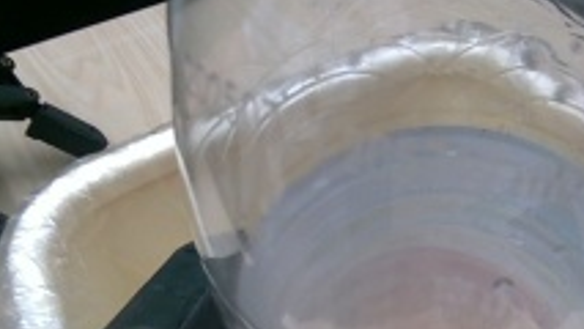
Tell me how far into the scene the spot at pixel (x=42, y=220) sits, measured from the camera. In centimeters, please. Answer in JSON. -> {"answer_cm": 15.4}
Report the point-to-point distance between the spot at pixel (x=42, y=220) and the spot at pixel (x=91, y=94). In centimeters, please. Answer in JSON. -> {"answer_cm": 30.1}
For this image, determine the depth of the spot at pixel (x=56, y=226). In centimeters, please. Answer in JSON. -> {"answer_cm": 15.5}
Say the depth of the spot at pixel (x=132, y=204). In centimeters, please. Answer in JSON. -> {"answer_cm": 17.5}
